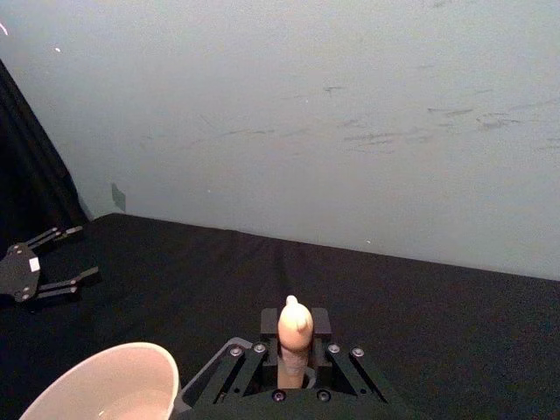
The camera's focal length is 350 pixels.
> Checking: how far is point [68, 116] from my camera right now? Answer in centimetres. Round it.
Around 77 centimetres.
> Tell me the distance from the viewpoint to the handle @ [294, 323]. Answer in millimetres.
143 millimetres, roughly.
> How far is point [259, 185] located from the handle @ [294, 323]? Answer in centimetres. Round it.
Roughly 41 centimetres in a straight line.
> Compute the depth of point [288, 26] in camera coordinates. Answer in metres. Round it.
The depth is 0.38 metres.
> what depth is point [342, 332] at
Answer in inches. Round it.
Roughly 14 inches from the viewpoint.
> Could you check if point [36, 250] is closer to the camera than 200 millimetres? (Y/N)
N
